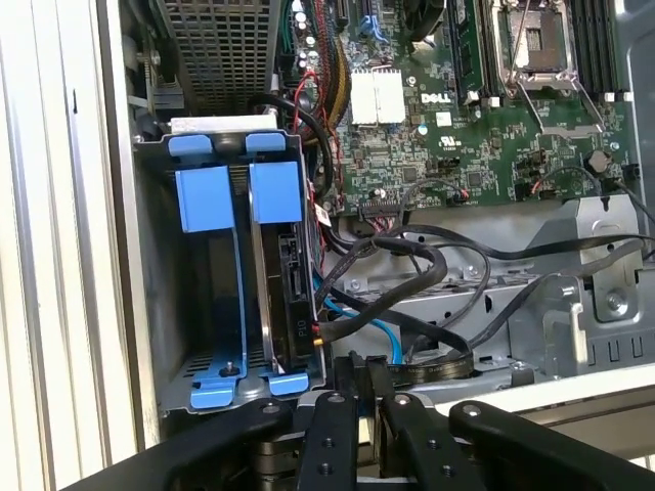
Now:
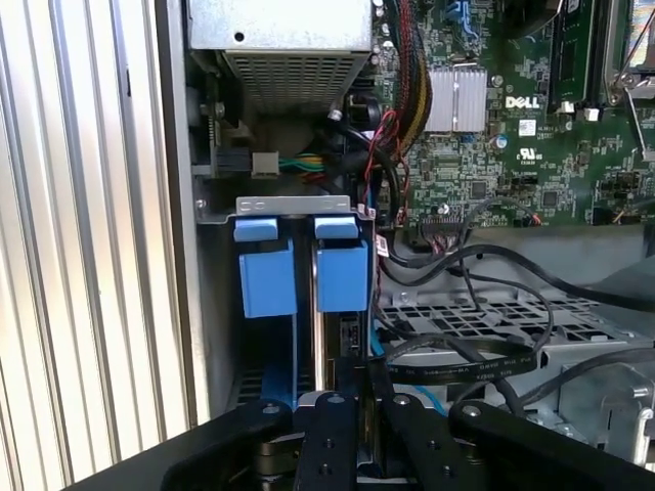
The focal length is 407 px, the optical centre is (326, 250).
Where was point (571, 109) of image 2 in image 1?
[476, 97]
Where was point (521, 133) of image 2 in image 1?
[439, 123]
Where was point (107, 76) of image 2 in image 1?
[54, 93]
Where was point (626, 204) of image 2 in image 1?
[540, 178]
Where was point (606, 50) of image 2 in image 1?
[496, 54]
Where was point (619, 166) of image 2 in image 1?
[528, 148]
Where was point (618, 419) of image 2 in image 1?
[558, 329]
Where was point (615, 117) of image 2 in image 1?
[515, 108]
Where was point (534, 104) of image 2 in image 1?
[446, 99]
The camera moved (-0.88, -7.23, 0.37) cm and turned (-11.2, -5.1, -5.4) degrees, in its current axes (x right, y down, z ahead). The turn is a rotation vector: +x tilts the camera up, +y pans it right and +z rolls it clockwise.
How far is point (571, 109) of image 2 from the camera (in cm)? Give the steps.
Match in image 1: (476, 97)
Lens distortion: small
Without the rotation = (476, 97) rotated by (11.2, 5.1, 5.4) degrees = (556, 8)
Disparity in y = 8 - 109 = -101 px
Pixels from centre = 8 - 250 = -242 px
Depth = (focal length · move down - pixels from centre · move ahead) / disparity = (407 · (-7.23) - (-242) · 0.37) / (-101) = (-2942.61 - (-89.54)) / (-101) = -2853.07 / (-101) = 28.2 cm
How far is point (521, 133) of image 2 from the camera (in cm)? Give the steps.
Match in image 1: (439, 123)
Lens distortion: small
Without the rotation = (439, 123) rotated by (11.2, 5.1, 5.4) degrees = (508, 38)
Disparity in y = 38 - 133 = -95 px
Pixels from centre = 38 - 250 = -212 px
Depth = (focal length · move down - pixels from centre · move ahead) / disparity = (407 · (-7.23) - (-212) · 0.37) / (-95) = (-2942.61 - (-78.44)) / (-95) = -2864.17 / (-95) = 30.1 cm
